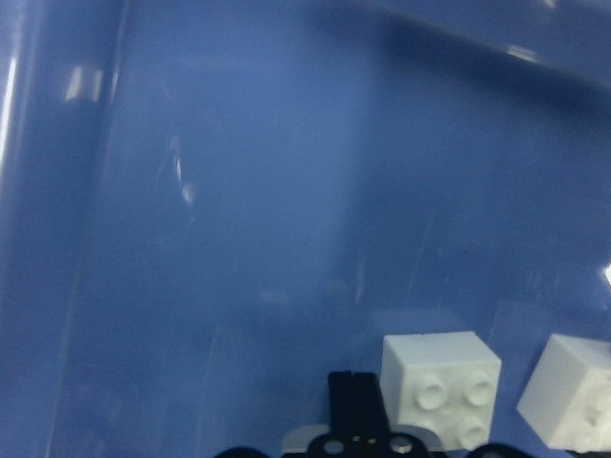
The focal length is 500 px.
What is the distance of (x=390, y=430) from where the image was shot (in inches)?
4.89

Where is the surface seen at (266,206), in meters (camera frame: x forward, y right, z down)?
(0.150, -0.012, -0.007)

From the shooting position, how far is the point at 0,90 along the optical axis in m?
0.10

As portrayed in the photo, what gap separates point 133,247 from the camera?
0.15 metres

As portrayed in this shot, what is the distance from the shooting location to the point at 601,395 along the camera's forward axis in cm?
15.8

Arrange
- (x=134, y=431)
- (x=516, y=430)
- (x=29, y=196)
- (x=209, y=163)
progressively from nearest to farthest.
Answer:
(x=29, y=196) → (x=209, y=163) → (x=134, y=431) → (x=516, y=430)

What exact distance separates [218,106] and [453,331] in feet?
0.36

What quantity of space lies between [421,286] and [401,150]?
47mm

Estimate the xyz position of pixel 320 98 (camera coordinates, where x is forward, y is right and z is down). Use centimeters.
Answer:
(14.4, 0.4, -3.8)

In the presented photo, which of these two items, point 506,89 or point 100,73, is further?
point 506,89

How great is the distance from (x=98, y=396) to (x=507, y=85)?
15.9cm

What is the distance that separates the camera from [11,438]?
0.14 metres

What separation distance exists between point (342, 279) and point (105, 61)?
92mm

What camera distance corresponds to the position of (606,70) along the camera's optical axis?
0.15 meters

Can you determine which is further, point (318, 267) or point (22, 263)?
point (318, 267)

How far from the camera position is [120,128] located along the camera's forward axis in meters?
0.14

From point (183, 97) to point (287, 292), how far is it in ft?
0.22

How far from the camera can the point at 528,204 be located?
165 millimetres

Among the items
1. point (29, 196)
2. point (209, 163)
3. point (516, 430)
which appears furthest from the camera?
point (516, 430)

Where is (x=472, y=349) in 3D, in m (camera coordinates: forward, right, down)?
(0.161, 0.054, 0.039)

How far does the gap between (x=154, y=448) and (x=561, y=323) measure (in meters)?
0.15

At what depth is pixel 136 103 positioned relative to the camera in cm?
13.6
